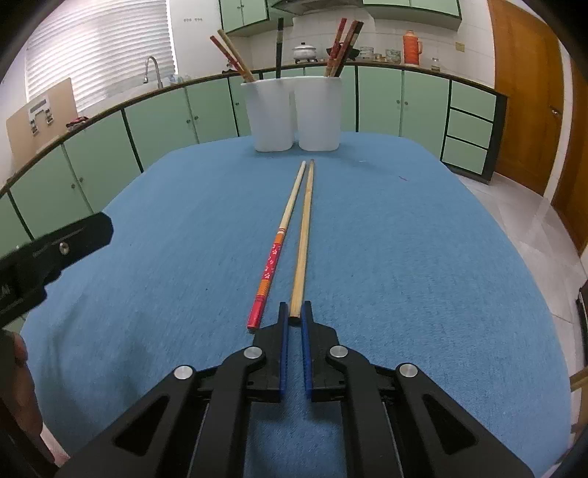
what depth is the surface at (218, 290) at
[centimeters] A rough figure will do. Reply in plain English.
Relative to the camera, the surface at (218, 290) sits at a depth of 15 centimeters.
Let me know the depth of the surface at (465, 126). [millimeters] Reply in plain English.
Measured from the camera, the surface at (465, 126) is 1114 millimeters away.
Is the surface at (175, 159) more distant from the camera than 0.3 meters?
Yes
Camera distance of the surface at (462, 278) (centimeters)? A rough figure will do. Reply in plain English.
From the lens, the surface at (462, 278) is about 13 centimeters away.
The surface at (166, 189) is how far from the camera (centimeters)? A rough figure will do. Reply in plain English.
The distance from the camera to the surface at (166, 189) is 29 centimeters.
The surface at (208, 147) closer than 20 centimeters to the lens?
No
